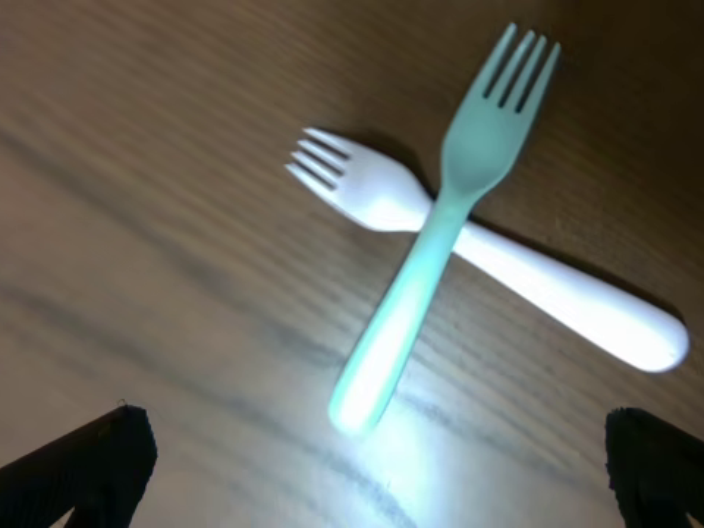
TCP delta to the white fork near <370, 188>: right: 0 millimeters, up: 19 millimeters, forward: 102 millimeters
